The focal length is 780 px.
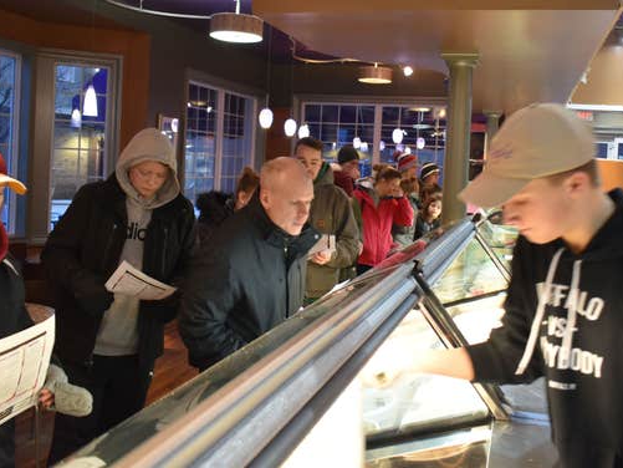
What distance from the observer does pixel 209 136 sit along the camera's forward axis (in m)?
13.9

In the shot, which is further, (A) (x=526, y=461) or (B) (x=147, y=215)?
(B) (x=147, y=215)

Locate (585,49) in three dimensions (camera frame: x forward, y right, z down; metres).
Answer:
(4.49, 1.59, -1.07)

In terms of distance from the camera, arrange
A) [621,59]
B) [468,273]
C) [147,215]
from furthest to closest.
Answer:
[621,59], [468,273], [147,215]

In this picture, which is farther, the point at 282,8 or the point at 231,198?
the point at 231,198

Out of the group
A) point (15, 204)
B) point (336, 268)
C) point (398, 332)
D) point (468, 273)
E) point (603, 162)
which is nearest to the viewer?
point (398, 332)

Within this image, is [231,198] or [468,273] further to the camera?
[231,198]

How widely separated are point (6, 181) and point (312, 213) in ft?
8.03

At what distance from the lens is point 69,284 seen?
2835 millimetres

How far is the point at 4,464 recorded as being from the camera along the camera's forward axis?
2.13 meters

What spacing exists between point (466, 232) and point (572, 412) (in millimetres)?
2391

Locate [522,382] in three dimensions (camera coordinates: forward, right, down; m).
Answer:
(1.64, 0.45, 0.32)

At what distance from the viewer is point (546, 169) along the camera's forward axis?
1.32 meters

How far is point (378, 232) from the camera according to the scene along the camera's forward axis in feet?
18.3

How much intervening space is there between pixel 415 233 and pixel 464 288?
3675 millimetres

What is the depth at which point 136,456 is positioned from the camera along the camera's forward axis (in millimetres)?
651

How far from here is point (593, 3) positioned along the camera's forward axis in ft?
10.3

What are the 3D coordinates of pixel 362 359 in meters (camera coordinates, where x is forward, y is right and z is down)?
(1.30, 0.09, 0.21)

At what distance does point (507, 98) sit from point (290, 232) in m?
6.68

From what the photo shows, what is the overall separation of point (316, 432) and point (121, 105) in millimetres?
10357

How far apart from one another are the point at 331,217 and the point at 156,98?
7.47 meters

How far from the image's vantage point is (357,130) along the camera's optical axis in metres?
16.3

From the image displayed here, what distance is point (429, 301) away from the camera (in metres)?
2.13
